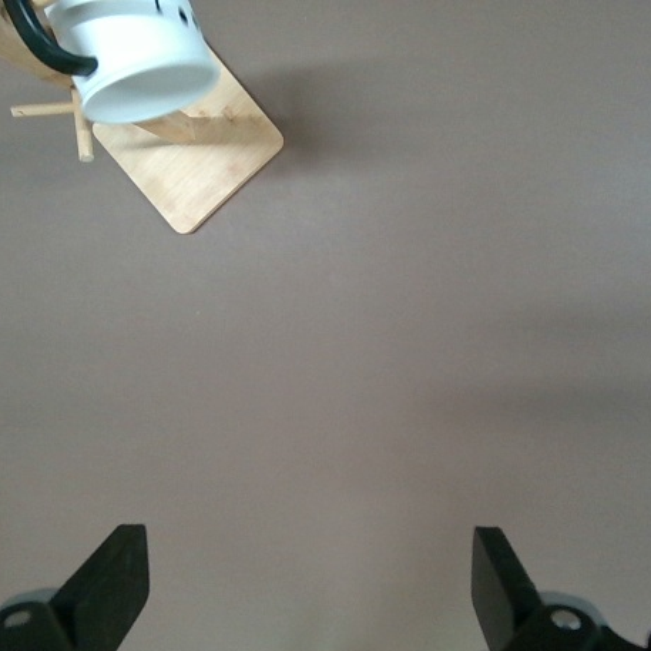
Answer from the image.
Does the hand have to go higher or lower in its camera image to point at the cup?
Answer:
up
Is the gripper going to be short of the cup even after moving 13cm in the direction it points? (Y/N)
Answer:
Y
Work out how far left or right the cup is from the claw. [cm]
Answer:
11.2cm to the left
